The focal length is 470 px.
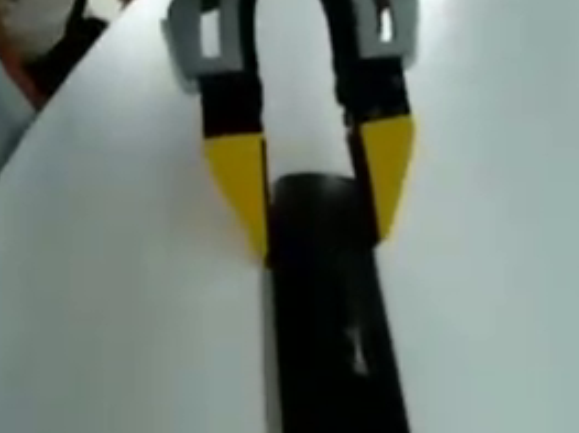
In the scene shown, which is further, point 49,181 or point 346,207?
point 49,181

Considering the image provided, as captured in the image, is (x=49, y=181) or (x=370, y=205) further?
(x=49, y=181)

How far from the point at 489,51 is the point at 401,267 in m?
0.247

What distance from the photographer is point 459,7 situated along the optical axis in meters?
0.406

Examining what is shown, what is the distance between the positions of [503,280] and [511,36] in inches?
11.57

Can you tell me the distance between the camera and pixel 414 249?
0.604ft

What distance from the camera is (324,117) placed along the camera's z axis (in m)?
0.250

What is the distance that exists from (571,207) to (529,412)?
120 mm

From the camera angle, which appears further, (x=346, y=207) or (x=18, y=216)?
(x=18, y=216)

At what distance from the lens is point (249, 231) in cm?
16.7

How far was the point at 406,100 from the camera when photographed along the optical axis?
16.1cm

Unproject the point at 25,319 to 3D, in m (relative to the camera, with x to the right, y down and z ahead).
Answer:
(-0.105, 0.037, 0.160)

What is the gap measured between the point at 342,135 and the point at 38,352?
0.175 meters

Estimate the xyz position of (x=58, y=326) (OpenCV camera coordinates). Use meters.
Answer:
(-0.089, 0.038, 0.158)

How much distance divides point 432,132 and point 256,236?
0.421 feet

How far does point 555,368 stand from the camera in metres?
0.144

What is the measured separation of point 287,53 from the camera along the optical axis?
307 millimetres

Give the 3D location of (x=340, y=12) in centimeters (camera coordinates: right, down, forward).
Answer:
(1.7, -7.7, 16.3)

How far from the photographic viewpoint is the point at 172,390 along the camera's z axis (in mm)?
141

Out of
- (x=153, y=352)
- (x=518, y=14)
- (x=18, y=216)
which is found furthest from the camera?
(x=518, y=14)

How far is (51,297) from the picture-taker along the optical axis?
167 mm

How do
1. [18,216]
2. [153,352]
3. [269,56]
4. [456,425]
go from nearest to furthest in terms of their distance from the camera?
[456,425], [153,352], [18,216], [269,56]

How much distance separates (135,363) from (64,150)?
141mm
